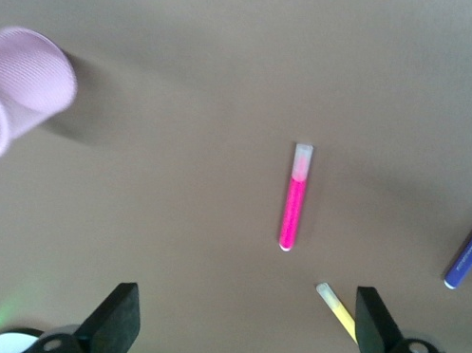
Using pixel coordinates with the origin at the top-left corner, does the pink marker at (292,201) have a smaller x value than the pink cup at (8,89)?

no

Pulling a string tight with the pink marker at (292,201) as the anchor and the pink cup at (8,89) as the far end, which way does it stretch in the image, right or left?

left

